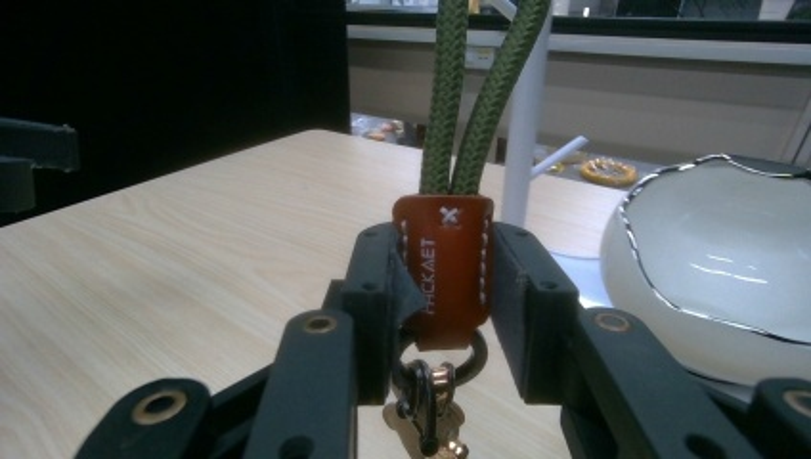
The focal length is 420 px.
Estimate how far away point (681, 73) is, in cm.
134.9
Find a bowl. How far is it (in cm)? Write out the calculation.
Position in the image: (704, 247)
Opposite edges: (705, 157), (705, 375)
Size in the image = 375 - 157 = 218 px
Real size ≈ 12.9 cm
Distance from the camera = focal length · real size / size in the image = 420 · 12.9 / 218 = 24.9 cm
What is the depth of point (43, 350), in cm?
27.6
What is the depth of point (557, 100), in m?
1.607
